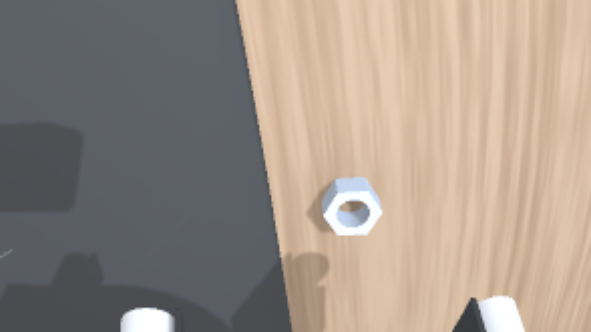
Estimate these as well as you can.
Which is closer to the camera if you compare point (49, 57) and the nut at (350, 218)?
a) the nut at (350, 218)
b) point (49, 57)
b) point (49, 57)
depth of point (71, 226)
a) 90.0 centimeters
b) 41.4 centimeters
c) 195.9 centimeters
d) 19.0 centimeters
d) 19.0 centimeters
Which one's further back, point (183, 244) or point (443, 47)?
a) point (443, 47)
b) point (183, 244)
b) point (183, 244)
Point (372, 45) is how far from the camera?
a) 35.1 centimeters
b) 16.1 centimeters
b) 16.1 centimeters
